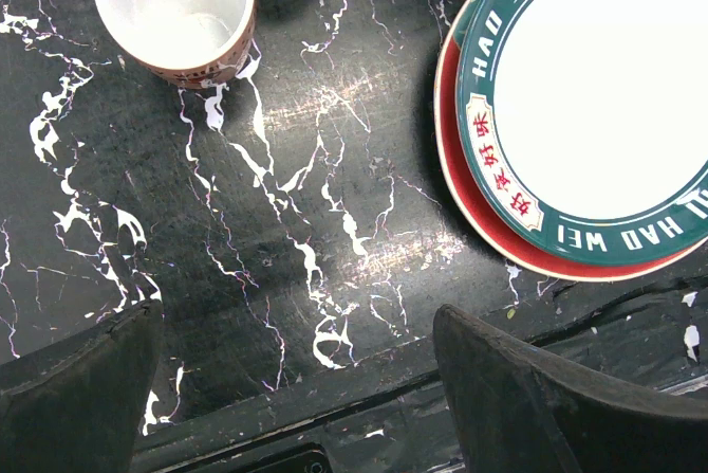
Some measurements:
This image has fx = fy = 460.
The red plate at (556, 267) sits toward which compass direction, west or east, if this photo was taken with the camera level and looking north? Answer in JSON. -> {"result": "east"}
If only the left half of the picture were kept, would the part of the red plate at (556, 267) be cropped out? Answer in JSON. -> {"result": "yes"}
